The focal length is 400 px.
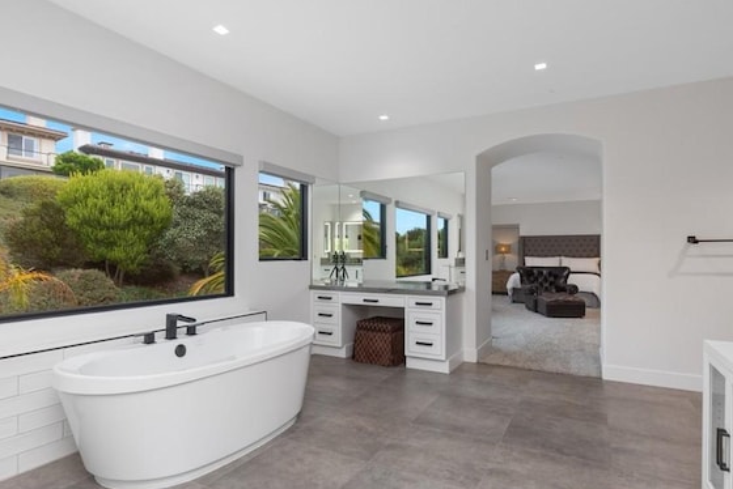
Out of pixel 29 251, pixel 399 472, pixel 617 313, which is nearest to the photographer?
pixel 399 472

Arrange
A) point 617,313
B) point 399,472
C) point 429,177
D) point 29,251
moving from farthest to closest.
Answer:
point 429,177, point 617,313, point 29,251, point 399,472

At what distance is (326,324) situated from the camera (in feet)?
14.6

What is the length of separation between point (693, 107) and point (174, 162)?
4.31 meters

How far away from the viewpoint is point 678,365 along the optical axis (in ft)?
10.8

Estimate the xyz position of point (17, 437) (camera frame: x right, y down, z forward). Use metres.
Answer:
(-1.77, 0.98, 2.05)

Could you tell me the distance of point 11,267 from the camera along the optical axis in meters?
2.35

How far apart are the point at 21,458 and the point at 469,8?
3460mm

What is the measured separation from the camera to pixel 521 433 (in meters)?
2.47

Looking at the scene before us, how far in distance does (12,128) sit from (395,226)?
135 inches

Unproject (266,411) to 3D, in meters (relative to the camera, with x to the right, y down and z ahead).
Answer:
(-0.59, 0.99, 2.34)

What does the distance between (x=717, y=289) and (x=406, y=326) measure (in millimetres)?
2648

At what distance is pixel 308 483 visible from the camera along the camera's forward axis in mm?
1936

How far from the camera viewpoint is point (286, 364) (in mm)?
2472

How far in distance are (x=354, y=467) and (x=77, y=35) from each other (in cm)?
303

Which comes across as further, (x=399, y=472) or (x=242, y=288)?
(x=242, y=288)

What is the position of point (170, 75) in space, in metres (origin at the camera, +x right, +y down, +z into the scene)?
(-1.46, -1.27, 3.07)

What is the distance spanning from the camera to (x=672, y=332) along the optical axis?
3.33 m

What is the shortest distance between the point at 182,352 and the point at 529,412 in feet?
8.02

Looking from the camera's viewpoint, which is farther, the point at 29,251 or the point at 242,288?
the point at 242,288

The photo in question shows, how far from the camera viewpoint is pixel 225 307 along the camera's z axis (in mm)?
3515

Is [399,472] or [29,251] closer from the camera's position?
[399,472]

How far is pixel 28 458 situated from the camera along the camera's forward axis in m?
2.09
